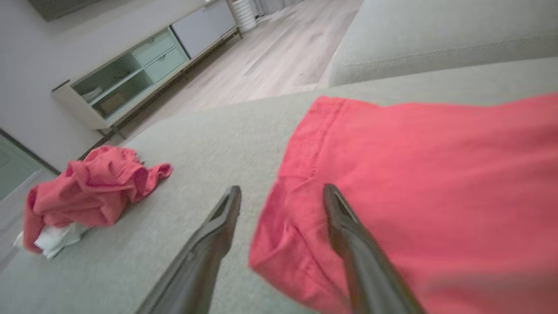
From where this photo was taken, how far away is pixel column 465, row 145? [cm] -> 13.2cm.
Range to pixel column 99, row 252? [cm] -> 22.7cm.
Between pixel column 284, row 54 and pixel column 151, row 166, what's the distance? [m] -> 1.624m.
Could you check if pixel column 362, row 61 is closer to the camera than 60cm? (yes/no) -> Yes.
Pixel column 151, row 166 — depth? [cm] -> 32.0cm.
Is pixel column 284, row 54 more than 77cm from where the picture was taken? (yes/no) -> Yes.
